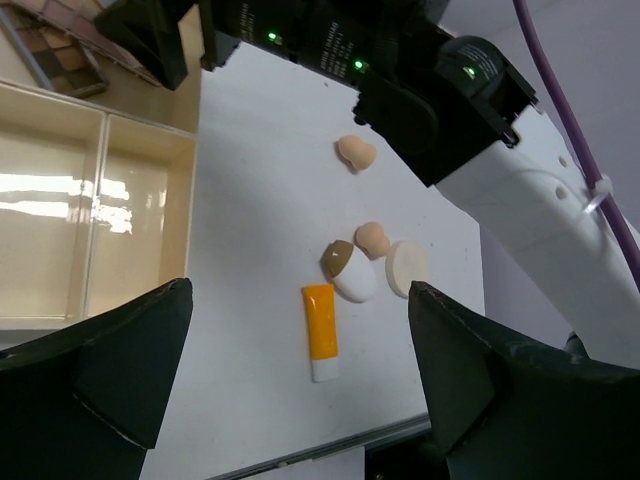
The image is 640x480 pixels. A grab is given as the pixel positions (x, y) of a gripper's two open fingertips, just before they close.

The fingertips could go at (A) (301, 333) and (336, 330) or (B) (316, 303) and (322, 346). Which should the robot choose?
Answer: A

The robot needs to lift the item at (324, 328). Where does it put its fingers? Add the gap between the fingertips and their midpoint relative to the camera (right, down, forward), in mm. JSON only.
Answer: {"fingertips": [[293, 329], [342, 328]], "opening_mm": 78, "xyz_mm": [8, 107, 495]}

